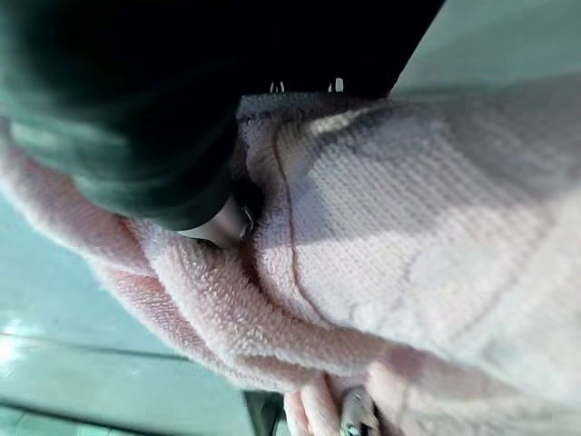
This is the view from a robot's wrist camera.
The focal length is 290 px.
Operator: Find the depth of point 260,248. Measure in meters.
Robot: approximately 0.081 m
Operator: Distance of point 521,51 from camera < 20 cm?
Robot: yes
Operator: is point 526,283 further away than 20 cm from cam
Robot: no
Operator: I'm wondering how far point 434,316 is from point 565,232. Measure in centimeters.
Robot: approximately 3.8 cm
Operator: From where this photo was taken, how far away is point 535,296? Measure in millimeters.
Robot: approximately 72 mm
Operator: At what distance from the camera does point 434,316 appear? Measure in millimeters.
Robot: approximately 85 mm
